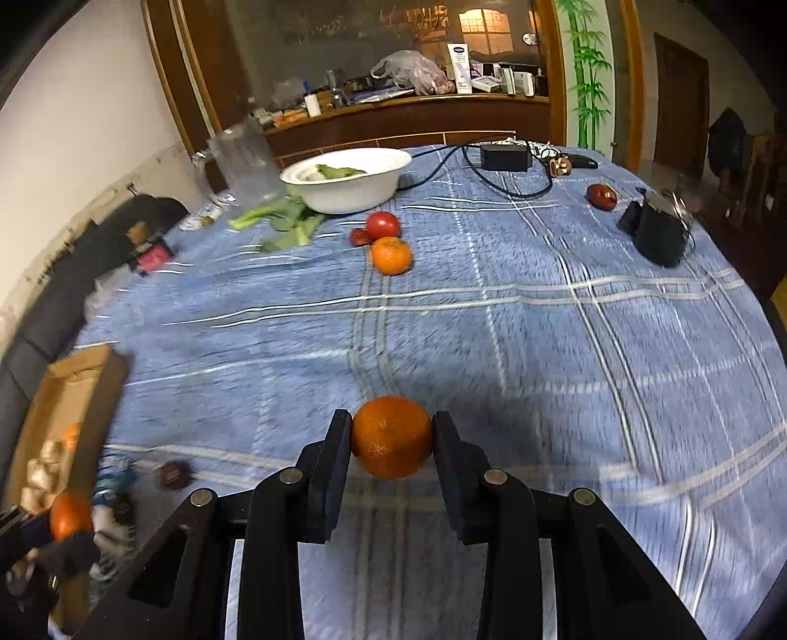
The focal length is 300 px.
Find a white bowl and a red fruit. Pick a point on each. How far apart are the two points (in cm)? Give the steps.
White bowl: pixel (353, 194), depth ≈ 28.9 cm
Red fruit: pixel (381, 225), depth ≈ 25.8 cm
Offset across the image ≈ 5.8 cm
Depth offset = 28.9 - 25.8 = 3.1 cm
Total distance = √(offset across the image² + depth offset²) = √(5.8² + 3.1²) = 6.6 cm
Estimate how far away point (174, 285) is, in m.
0.303
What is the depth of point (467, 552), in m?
0.105
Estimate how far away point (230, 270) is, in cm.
28.4
